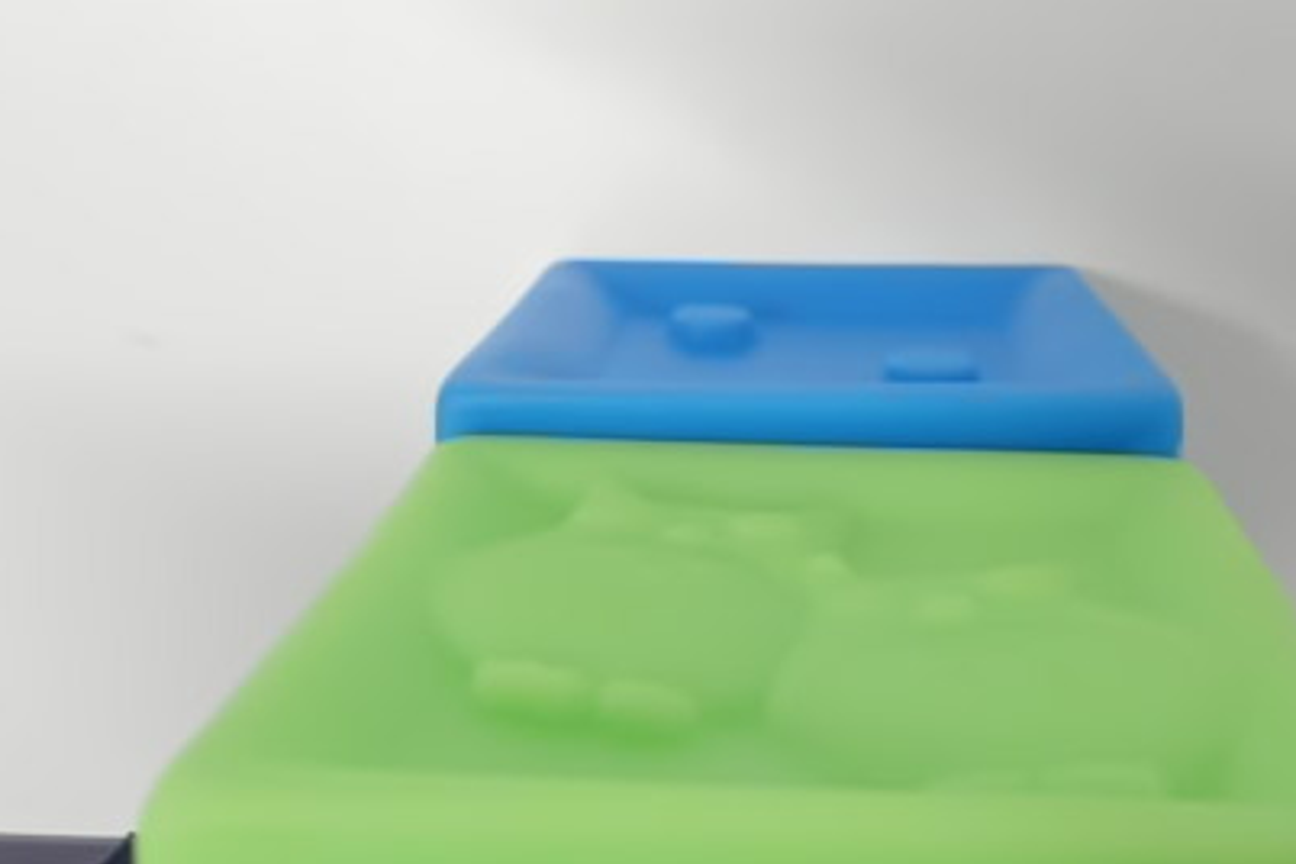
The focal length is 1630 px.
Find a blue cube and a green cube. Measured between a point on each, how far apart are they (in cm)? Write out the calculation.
Blue cube: pixel (930, 391), depth ≈ 11.7 cm
Green cube: pixel (723, 833), depth ≈ 6.8 cm
Difference across the image ≈ 2.4 cm
Depth difference = 11.7 - 6.8 = 4.9 cm
Distance = √(difference across the image² + depth difference²) = √(2.4² + 4.9²) = 5.5 cm
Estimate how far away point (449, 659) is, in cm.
8.0
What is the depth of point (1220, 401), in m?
0.170
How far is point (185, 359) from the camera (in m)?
0.169
